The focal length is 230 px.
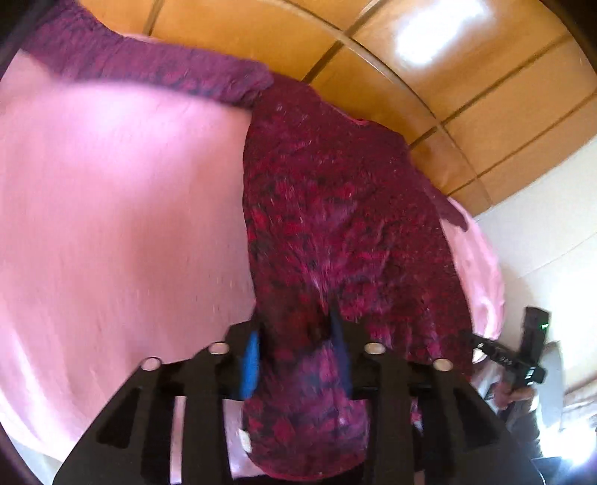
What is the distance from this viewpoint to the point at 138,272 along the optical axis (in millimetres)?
120

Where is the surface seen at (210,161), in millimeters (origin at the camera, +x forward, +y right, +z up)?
(186, -80, 77)

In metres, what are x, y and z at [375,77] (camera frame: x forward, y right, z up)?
(0.402, 0.176, 0.389)

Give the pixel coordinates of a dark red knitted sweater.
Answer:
(335, 209)

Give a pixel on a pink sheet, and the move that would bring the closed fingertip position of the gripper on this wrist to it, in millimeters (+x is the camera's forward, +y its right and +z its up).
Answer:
(112, 205), offset (-10, -132, 64)

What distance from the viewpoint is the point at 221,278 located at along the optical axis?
154 mm

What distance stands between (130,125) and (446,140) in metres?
0.778

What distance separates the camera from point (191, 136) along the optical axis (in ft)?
0.602

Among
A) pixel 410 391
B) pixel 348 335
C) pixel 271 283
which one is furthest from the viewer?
pixel 271 283

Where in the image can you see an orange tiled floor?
(410, 56)

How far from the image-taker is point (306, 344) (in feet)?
0.365

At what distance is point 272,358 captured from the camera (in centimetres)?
10.5

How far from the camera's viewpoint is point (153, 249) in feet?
0.431

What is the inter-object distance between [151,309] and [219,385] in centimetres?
8.6

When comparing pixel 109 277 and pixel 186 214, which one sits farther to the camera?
pixel 186 214

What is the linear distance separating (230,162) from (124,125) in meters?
0.116

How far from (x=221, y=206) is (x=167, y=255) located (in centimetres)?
6.1

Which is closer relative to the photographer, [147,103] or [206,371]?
[206,371]

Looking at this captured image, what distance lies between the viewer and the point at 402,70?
1.232 ft

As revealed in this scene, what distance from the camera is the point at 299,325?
0.374 ft
